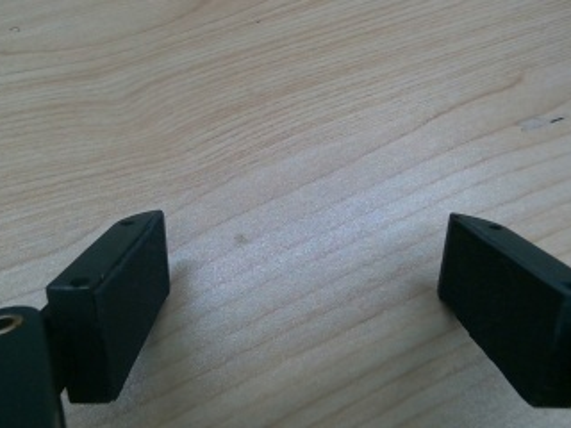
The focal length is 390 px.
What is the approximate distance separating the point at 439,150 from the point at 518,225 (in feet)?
0.109

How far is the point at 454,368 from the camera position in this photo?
0.098 m

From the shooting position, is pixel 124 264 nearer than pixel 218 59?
Yes

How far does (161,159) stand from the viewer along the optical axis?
0.410 feet

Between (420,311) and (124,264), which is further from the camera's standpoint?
(420,311)

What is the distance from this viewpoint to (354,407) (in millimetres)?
92

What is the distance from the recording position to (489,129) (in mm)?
137

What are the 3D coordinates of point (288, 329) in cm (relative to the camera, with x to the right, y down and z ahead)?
(0.1, 3.0, 10.1)

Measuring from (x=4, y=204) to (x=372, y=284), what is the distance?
11.3cm

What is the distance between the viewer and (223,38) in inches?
6.08

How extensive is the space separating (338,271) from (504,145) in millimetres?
75

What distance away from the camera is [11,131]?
0.419ft

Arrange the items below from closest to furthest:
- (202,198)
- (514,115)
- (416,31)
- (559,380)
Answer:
(559,380)
(202,198)
(514,115)
(416,31)

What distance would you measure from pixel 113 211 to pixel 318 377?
0.076 metres

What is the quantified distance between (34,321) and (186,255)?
0.168 feet

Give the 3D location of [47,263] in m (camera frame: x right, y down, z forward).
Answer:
(-0.067, 0.014, 0.106)

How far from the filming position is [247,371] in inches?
3.75

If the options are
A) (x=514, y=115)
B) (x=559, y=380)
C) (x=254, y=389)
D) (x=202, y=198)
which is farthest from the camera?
(x=514, y=115)

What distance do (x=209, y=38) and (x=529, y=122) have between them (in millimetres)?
123

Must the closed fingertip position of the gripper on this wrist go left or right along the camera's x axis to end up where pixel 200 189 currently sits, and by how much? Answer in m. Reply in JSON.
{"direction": "left", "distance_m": 0.031}

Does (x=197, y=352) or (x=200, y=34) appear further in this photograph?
(x=200, y=34)

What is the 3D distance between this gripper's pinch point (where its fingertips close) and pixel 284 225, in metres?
0.006

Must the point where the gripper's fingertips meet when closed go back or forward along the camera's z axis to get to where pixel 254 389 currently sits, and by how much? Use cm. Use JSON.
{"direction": "back", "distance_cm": 2.1}

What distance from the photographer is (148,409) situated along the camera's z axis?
9.0 centimetres

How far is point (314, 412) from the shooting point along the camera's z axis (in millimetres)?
92

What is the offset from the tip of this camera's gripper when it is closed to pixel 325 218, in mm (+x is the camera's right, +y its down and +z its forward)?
(8, -6, 4)

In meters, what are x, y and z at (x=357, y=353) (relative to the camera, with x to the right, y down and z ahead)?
(0.018, 0.035, 0.099)
